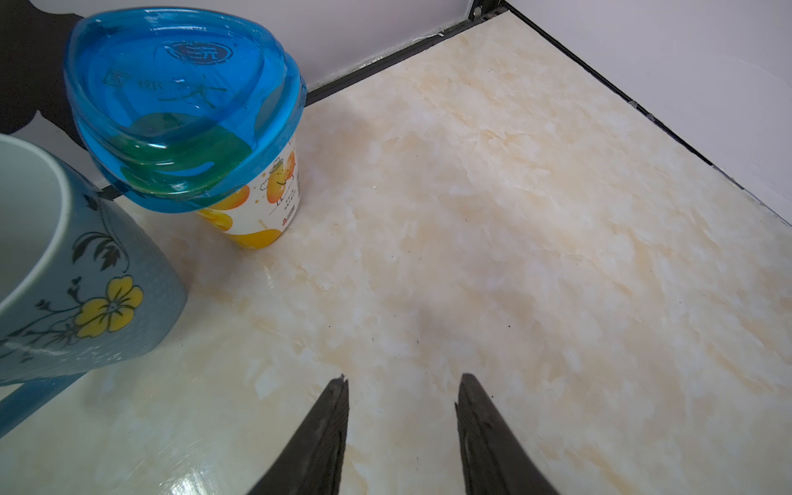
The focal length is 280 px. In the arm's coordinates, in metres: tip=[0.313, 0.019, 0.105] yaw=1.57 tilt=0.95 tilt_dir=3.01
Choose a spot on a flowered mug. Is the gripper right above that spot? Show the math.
Flowered mug: at (92, 289)
Where the gripper would land: (372, 391)
Error right in the picture ≈ -0.112 m
Error up in the picture ≈ 0.032 m
Picture right, in the arm's axes = (cos(yaw), sin(yaw)) = (cos(1.57), sin(1.57)) = (0.001, 1.000)
Picture up, in the arm's axes = (-sin(yaw), cos(yaw)) = (-1.000, 0.001)
Move = error right · picture right + error up · picture up = -0.112 · (0.001, 1.000) + 0.032 · (-1.000, 0.001) = (-0.032, -0.112) m
New position = tip + move = (0.313, 0.019) + (-0.032, -0.112) = (0.281, -0.093) m
Distance to move = √((-0.032)² + (-0.112)²) = 0.116 m
Lined up (within 0.02 m)? 0.116 ≥ 0.02, so no
